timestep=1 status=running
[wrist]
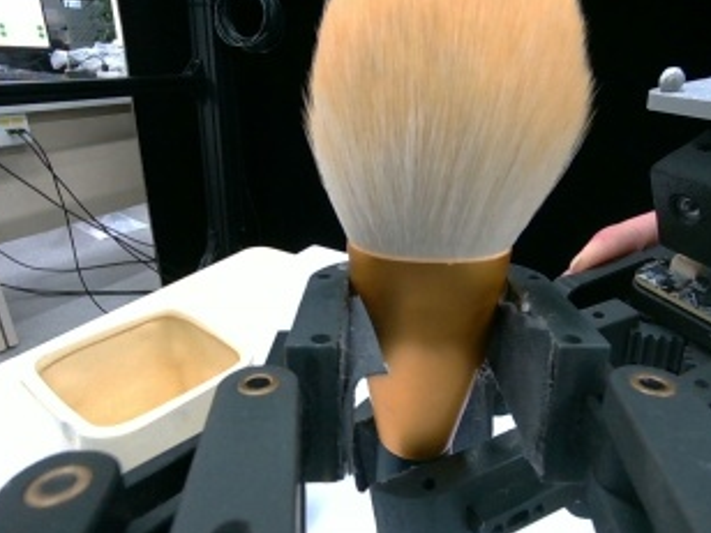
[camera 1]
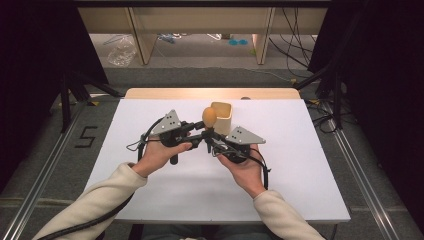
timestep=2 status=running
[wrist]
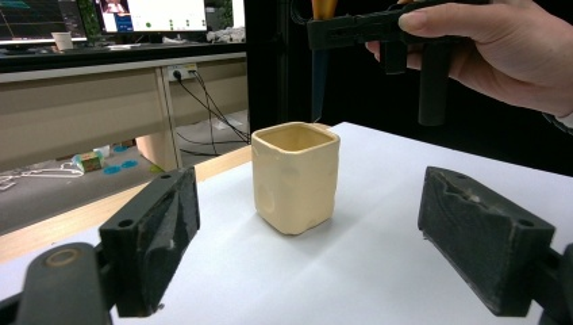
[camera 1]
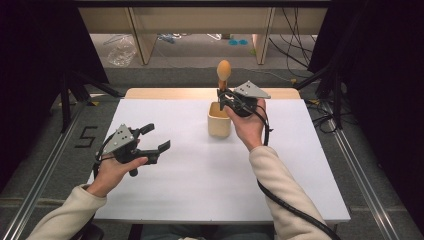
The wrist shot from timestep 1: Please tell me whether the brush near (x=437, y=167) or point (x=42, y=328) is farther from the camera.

Point (x=42, y=328) is farther.

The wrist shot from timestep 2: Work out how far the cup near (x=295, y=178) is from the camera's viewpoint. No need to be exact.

The camera is 305 mm from the cup near (x=295, y=178).

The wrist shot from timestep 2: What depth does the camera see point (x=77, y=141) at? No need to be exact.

1359 mm from the camera.

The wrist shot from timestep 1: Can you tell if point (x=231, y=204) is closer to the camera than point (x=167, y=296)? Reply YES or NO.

NO

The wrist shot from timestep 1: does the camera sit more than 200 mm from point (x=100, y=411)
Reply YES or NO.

YES

